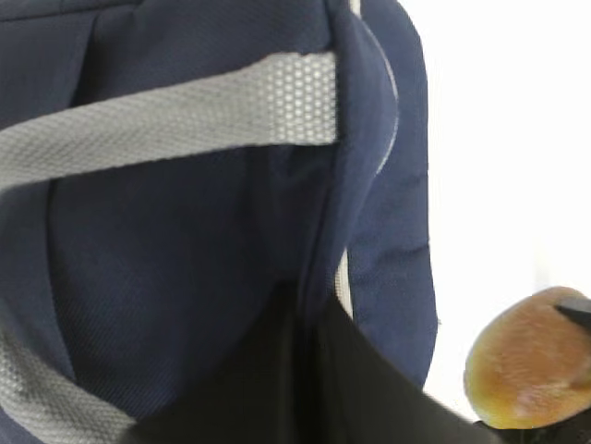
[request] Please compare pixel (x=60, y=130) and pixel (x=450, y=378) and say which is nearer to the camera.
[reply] pixel (x=60, y=130)
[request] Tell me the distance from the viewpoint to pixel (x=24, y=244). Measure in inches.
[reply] 5.1 in
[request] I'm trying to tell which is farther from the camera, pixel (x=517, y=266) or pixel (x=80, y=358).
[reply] pixel (x=517, y=266)
